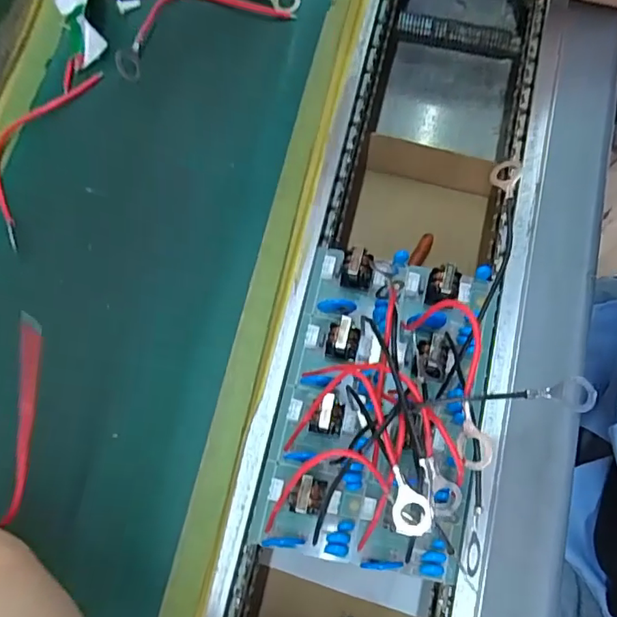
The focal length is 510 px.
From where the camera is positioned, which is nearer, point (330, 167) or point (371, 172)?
point (330, 167)

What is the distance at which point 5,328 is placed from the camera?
11.04 inches

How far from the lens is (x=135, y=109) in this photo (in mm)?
326

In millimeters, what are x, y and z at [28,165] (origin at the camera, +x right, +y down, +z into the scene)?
(-151, -75, 317)

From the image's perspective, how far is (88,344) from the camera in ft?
0.911

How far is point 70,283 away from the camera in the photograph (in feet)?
0.944

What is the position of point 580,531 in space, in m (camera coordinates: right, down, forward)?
(0.198, 0.162, 0.331)

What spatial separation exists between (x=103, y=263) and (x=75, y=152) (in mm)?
70

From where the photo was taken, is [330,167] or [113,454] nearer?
[113,454]

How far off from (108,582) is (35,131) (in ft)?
0.814

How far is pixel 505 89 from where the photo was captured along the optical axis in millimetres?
449

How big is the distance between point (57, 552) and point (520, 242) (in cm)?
27.7

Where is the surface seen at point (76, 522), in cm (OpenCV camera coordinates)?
(-11.0, 10.3, 24.4)

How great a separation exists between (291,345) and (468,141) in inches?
10.72

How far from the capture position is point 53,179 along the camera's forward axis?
313 mm

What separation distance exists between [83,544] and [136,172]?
19.6cm

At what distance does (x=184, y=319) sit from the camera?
0.288 meters

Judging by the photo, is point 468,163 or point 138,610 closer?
point 138,610

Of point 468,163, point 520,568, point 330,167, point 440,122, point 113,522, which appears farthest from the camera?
point 440,122

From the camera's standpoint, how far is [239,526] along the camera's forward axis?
0.231 m

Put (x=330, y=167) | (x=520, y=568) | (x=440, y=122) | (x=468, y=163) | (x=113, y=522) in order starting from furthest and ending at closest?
(x=440, y=122) > (x=468, y=163) > (x=330, y=167) > (x=113, y=522) > (x=520, y=568)

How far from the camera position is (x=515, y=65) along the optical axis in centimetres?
43.8
